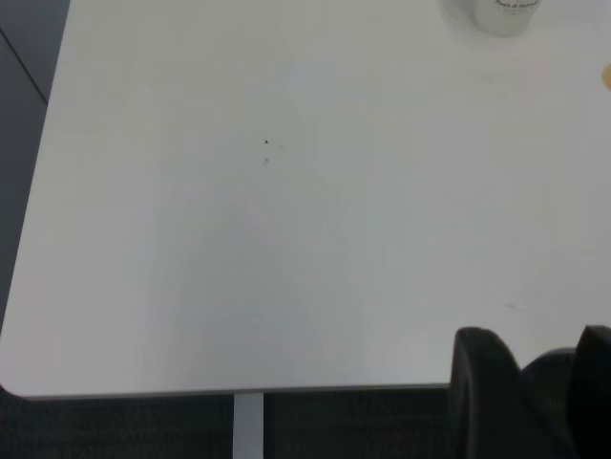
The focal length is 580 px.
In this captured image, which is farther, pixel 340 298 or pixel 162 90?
pixel 162 90

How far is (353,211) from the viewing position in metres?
0.527

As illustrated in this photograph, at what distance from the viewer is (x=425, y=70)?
60.0 cm

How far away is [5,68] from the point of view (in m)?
0.709

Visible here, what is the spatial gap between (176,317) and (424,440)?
0.861 metres

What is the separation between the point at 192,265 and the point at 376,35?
0.315 metres

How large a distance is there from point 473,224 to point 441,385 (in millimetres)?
147

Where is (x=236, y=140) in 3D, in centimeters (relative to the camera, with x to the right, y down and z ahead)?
(-7.3, -9.3, 56.5)

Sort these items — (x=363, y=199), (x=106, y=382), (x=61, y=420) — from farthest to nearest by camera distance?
(x=61, y=420) > (x=363, y=199) > (x=106, y=382)

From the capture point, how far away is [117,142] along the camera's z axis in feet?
1.857

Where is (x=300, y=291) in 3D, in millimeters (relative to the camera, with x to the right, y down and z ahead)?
(-10, 46, 493)

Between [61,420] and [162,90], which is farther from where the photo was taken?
[61,420]

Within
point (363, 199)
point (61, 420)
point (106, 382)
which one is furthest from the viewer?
point (61, 420)

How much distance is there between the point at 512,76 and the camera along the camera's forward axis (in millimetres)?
594

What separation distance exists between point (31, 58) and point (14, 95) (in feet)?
0.176

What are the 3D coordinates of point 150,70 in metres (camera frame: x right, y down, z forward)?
(-0.166, -0.171, 0.606)

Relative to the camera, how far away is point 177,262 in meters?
0.508

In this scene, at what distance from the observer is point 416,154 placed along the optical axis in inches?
21.80

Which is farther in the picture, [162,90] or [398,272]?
[162,90]

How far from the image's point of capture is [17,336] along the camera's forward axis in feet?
1.580

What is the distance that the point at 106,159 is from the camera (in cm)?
55.8

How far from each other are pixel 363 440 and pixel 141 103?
2.832 ft

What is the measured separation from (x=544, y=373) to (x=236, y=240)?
274 millimetres
